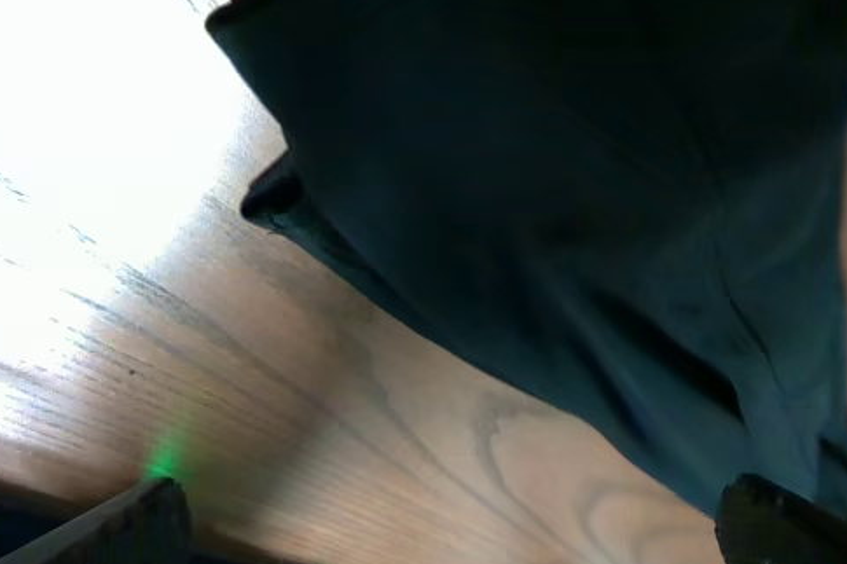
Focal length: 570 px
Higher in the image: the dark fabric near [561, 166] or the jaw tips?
The dark fabric near [561, 166] is higher in the image.

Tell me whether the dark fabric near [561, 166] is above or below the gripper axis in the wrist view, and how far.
4.4 cm up in the wrist view.

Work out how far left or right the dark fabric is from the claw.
Looks like 2.5 cm right.

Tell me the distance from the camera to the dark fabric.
The depth is 12.7 cm.

